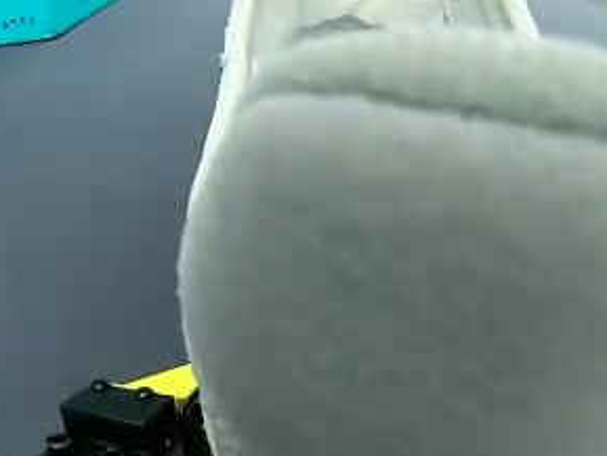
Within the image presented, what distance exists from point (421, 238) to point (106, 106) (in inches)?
10.78

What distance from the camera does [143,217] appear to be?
18.9 centimetres

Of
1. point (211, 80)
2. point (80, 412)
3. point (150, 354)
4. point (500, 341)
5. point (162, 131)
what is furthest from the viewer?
point (211, 80)

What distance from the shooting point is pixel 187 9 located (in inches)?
16.17

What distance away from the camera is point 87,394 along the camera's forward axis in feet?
0.239

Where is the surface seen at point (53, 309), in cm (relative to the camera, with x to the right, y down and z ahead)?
(-9.9, 3.3, 15.2)

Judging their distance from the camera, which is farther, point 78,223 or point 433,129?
point 78,223

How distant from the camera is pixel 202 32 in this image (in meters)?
0.353

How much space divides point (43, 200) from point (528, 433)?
0.223 m

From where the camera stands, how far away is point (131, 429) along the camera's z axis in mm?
65

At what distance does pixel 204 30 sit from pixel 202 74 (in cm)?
9.7

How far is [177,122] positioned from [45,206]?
0.091 metres

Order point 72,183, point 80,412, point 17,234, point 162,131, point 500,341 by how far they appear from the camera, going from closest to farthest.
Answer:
1. point 500,341
2. point 80,412
3. point 17,234
4. point 72,183
5. point 162,131

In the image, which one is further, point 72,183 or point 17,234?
point 72,183

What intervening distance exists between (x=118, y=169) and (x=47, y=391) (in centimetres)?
12.1

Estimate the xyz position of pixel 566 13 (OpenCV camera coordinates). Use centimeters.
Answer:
(33.9, -28.6, 46.3)

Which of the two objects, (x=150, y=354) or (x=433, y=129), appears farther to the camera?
(x=150, y=354)

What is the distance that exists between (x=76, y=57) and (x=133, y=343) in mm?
294

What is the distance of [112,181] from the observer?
0.207m

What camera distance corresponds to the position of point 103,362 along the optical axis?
0.138m

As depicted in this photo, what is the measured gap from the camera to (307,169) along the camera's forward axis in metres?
0.044

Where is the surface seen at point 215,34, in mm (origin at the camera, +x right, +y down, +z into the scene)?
(-80, -161, 348)

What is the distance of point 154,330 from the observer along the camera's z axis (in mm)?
148
